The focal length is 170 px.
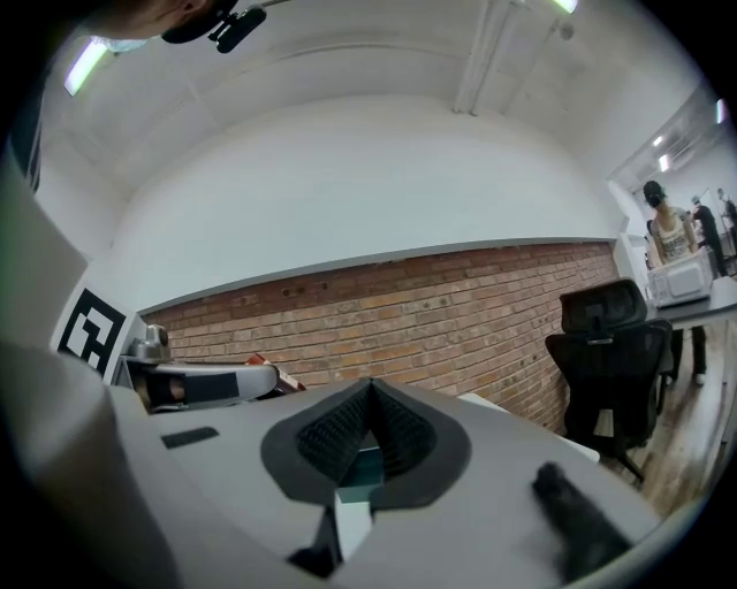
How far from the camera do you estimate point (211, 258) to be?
69.4cm

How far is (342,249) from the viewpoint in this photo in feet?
2.29

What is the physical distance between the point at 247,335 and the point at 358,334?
0.56 meters

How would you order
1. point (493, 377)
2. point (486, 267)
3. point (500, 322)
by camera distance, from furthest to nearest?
point (486, 267)
point (500, 322)
point (493, 377)

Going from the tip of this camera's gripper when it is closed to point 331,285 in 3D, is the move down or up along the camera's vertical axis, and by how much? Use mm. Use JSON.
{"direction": "up", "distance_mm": 91}

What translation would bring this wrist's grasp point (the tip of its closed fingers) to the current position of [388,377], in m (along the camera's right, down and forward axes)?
(0.083, 0.315, 0.607)

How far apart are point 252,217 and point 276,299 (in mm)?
440

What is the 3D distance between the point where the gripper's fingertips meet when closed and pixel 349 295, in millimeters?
699

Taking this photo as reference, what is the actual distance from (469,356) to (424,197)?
798 mm

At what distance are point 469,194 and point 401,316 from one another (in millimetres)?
744

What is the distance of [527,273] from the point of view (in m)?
0.84

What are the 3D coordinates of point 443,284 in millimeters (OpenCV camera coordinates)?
(357, -45, 816)

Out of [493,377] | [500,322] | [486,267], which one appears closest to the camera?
[493,377]

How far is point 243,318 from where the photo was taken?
764mm

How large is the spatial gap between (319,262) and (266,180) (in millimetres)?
669

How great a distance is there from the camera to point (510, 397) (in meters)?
0.68

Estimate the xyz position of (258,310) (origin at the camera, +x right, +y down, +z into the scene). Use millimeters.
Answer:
(-560, 80, 775)

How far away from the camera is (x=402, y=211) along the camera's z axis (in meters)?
0.75

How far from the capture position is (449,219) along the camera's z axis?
741mm

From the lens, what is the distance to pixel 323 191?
30.43 inches

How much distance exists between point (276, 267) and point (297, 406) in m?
0.73

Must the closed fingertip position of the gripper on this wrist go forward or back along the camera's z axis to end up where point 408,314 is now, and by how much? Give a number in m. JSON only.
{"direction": "forward", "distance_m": 0.674}

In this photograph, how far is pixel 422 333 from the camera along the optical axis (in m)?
0.76

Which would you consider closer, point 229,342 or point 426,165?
point 229,342

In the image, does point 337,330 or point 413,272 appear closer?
point 337,330

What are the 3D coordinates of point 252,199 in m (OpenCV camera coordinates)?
(-0.645, -0.515, 0.771)

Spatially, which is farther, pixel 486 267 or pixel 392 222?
pixel 486 267
